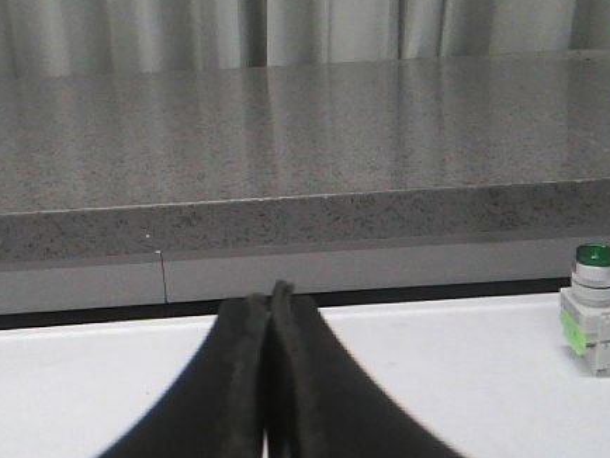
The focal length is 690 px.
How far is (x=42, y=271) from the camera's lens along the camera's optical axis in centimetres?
53.1

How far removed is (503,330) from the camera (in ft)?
1.71

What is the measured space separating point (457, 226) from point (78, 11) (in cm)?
80.8

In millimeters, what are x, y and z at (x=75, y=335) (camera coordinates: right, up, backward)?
(-177, -82, -531)

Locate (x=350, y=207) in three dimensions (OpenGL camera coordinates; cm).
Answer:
(3.4, 1.7, -52.3)

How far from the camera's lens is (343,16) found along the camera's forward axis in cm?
111.2

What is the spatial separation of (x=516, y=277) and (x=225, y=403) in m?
0.52

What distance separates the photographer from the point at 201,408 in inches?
3.30

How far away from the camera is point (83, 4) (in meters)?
1.08

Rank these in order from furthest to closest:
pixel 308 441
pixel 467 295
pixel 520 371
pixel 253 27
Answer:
1. pixel 253 27
2. pixel 467 295
3. pixel 520 371
4. pixel 308 441

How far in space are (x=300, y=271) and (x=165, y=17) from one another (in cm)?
69.8

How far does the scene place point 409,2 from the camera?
1.11 metres

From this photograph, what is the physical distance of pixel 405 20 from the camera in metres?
1.13

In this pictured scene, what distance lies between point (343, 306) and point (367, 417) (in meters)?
0.48

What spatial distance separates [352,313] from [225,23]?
0.70 metres

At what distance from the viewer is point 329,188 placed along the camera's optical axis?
53.1cm

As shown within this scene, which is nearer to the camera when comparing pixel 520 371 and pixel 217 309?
pixel 520 371

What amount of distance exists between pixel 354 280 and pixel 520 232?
0.437 feet

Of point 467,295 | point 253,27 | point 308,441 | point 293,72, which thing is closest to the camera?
point 308,441

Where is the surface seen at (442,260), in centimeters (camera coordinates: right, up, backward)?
(10.9, -2.5, -56.1)

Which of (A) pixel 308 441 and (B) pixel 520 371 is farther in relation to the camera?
(B) pixel 520 371

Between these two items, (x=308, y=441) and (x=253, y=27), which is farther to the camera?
(x=253, y=27)

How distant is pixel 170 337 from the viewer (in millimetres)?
524
